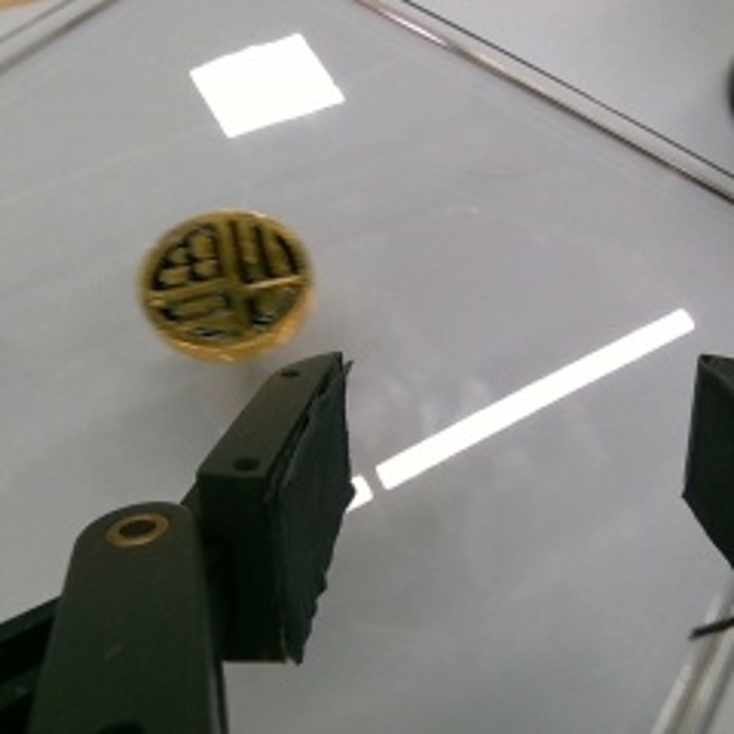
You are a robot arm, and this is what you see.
Which half of the photo could you skip when looking for the round gold knob, left or right? Answer: right
In a photo editor, should I drag the round gold knob right or left to bring it horizontally closer to the lid? Answer: right
Which side of the lid do I nudge, right or left, so it ends up farther from the middle of the image? Answer: left
